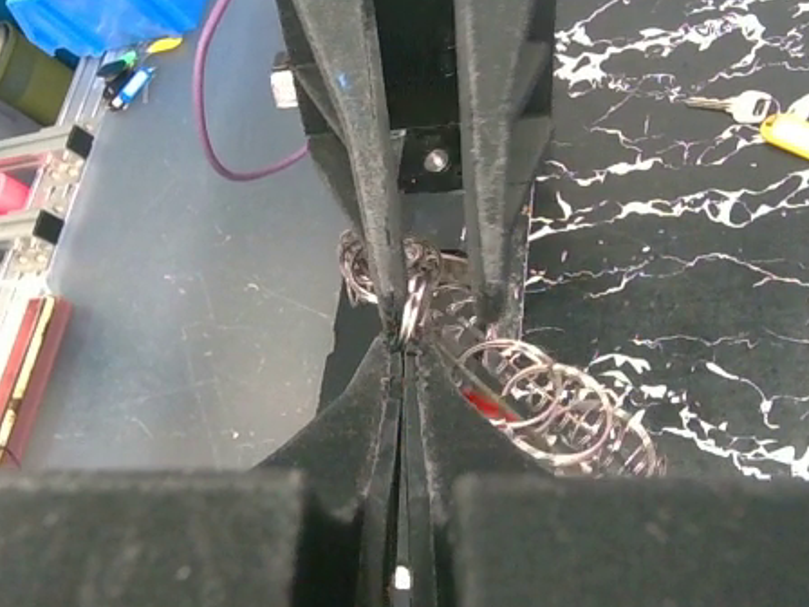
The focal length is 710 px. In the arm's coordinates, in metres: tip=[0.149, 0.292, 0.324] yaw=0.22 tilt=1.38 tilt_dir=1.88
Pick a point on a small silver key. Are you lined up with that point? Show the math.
Small silver key: at (746, 107)
Spot straight below the gripper: (644, 531)
Error right in the picture ≈ 0.107 m
Error up in the picture ≈ 0.257 m
Picture right, in the arm's axes = (cos(yaw), sin(yaw)) = (cos(0.22), sin(0.22)) = (0.976, 0.218)
Picture up, in the arm's axes = (-sin(yaw), cos(yaw)) = (-0.218, 0.976)
Move = error right * picture right + error up * picture up = 0.107 * (0.976, 0.218) + 0.257 * (-0.218, 0.976) = (0.048, 0.274) m
Goal = tip + move = (0.149, 0.292) + (0.048, 0.274) = (0.197, 0.566) m
Length of the move = sqrt(0.048^2 + 0.274^2) = 0.278 m
Lined up (within 0.02 m)? 0.278 >= 0.02, so no
